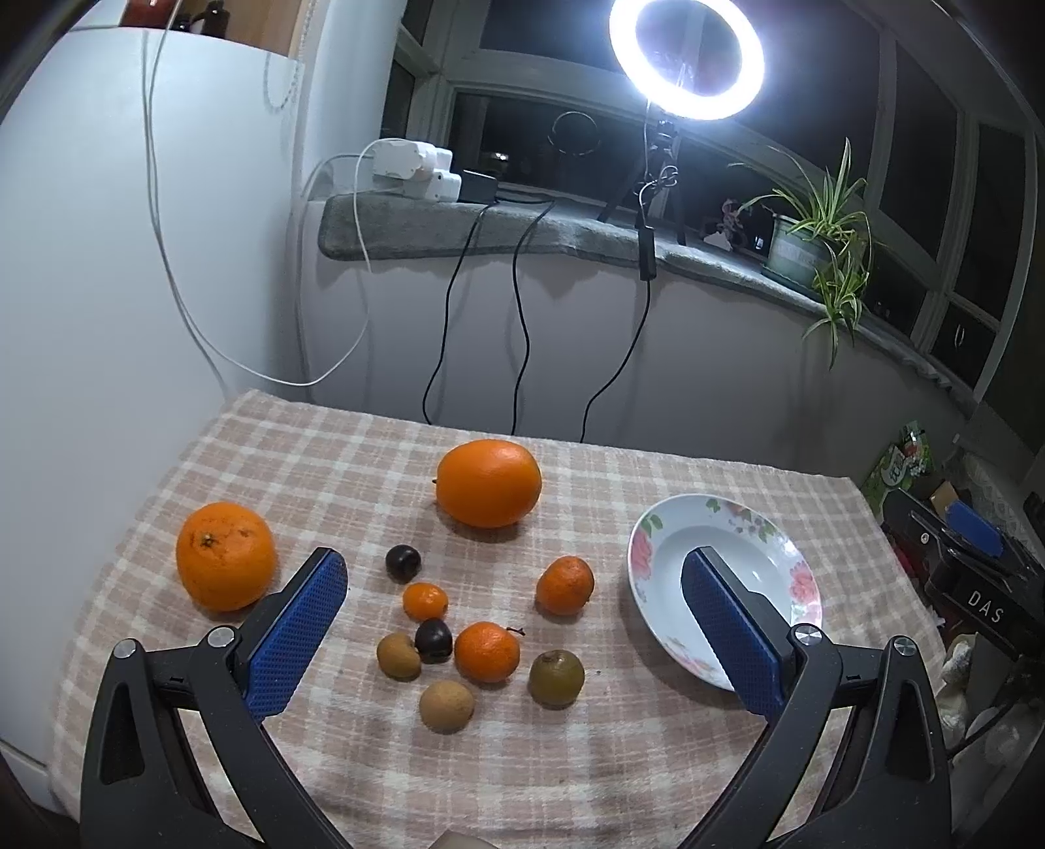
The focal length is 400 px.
**Question:** distance from camera to the large orange at (488, 482) (metres)? Leave out the unit.
**Answer:** 0.268

**Question:** Width of the large orange at (488, 482) please. Answer in metres. Leave out the unit.
**Answer:** 0.074

**Question:** what depth is the dark fruit at (433, 640) at
Answer in metres. Leave out the unit.
**Answer:** 0.202

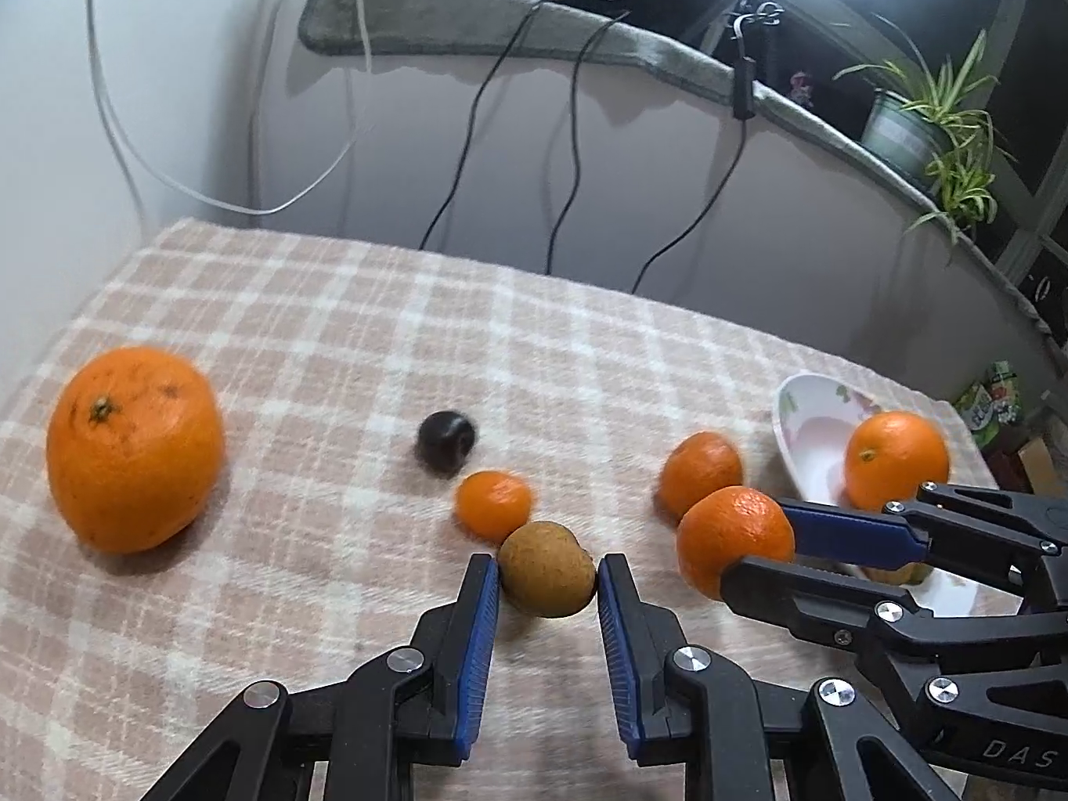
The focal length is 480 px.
**Question:** distance from camera to the brown fruit at (546, 568) (metres)? Leave out the unit.
**Answer:** 0.113

**Question:** Width of the brown fruit at (546, 568) please. Answer in metres. Leave out the unit.
**Answer:** 0.022

